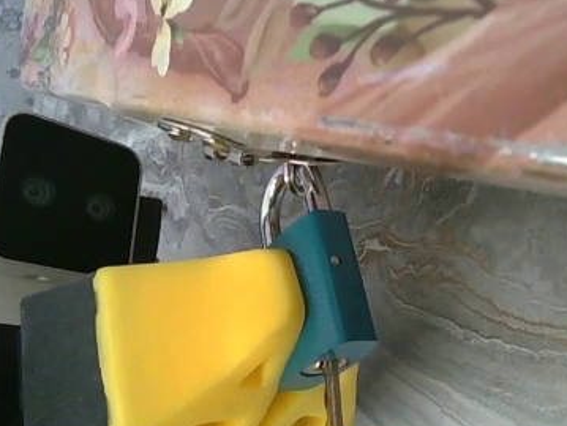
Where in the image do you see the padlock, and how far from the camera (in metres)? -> column 326, row 280, 0.102 metres
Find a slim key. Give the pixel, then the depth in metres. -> column 335, row 409, 0.106 metres
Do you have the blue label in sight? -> no
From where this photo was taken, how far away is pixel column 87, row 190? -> 0.185 metres
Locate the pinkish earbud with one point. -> I can't see the pinkish earbud here.
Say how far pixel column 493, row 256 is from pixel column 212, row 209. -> 0.156 metres
